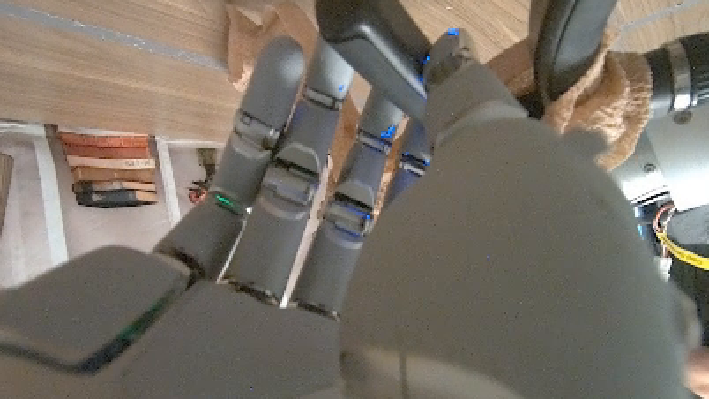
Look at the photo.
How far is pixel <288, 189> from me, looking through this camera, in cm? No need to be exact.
Maybe 11 cm.

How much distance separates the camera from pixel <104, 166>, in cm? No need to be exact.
Pixel <104, 166> sits about 59 cm away.

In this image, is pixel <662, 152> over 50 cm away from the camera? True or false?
false

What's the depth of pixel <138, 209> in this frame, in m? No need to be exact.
Looks like 0.62 m.

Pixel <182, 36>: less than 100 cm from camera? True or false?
true

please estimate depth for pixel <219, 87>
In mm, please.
That's 516 mm.

